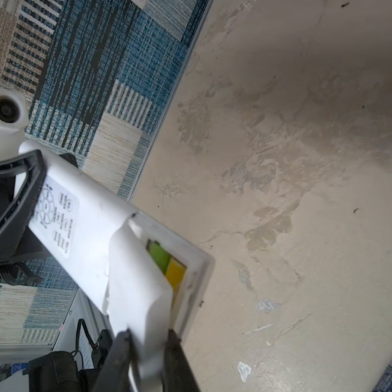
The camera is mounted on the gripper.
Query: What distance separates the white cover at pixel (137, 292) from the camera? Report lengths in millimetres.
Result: 77 mm
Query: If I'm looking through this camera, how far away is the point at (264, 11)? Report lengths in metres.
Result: 0.409 m
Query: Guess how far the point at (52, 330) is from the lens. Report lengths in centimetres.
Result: 65.3 cm
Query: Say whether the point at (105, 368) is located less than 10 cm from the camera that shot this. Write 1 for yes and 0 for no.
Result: 1
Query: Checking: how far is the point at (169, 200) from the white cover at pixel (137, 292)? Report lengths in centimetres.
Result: 37.8 cm
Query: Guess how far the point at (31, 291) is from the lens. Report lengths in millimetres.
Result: 579 mm
